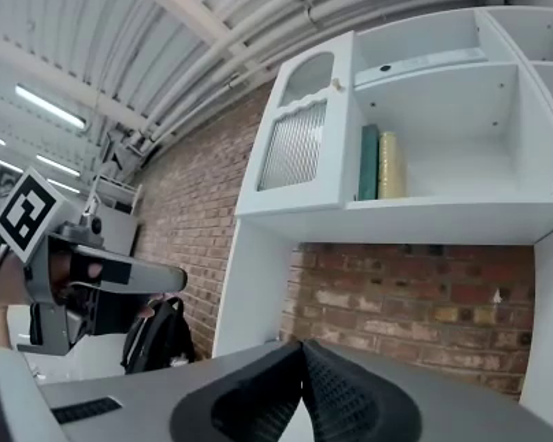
Depth estimate for the surface at 401,77, please.
Answer:
Roughly 38.8 cm
Compared to the surface at 319,379, how much farther from the lens is the surface at 226,264?
Answer:
Roughly 101.1 cm
What's the camera depth reading for the surface at 179,65?
Answer:
Roughly 194.6 cm
Quick one: the surface at 346,299 nearer the lens than the surface at 200,252? Reply YES or NO.
Answer:
YES
Please give distance of the surface at 320,221 from the surface at 319,379.
Answer:
Roughly 41.1 cm
How far does the surface at 320,221 lie from the point of view of this shot?
Answer:
Roughly 47.6 cm
Distance, the surface at 346,299 to the surface at 200,252?
Answer:
Roughly 99.1 cm
